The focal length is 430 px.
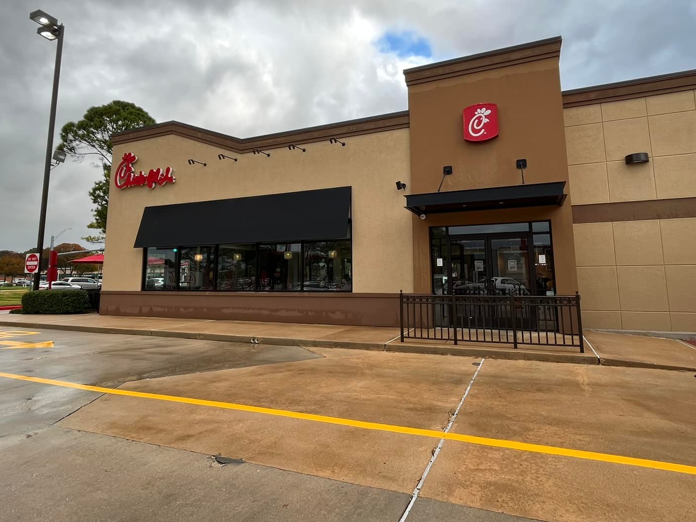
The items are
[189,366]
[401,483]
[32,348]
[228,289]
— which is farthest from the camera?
[228,289]

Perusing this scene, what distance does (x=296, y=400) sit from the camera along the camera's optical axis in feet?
20.0

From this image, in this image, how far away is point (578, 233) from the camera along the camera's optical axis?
479 inches

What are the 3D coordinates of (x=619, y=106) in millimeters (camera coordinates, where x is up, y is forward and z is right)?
(4355, 11751, 7614)

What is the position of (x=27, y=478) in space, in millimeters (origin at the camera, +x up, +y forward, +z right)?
(-1852, 3939, -2770)

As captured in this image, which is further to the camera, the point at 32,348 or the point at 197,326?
the point at 197,326

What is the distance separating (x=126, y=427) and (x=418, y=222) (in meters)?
9.23

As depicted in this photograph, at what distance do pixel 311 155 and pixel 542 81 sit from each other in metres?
7.38

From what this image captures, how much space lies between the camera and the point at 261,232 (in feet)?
47.9

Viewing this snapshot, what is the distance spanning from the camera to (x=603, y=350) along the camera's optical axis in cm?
904

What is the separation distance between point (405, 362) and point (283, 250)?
7243mm

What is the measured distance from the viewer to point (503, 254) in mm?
11732

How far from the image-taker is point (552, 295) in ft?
35.5

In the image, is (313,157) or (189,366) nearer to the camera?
(189,366)

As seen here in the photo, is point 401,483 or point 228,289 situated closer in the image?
point 401,483

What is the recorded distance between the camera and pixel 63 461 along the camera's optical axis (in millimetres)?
4256

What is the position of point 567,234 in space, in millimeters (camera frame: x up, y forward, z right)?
(710, 11001, 5579)

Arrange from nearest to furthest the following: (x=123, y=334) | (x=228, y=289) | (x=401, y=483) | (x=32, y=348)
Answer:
(x=401, y=483), (x=32, y=348), (x=123, y=334), (x=228, y=289)

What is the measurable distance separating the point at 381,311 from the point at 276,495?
31.5 ft

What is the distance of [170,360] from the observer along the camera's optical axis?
356 inches

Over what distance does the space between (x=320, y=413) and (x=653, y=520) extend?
3.42 metres

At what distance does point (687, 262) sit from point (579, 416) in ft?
28.3

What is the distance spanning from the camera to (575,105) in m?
12.2
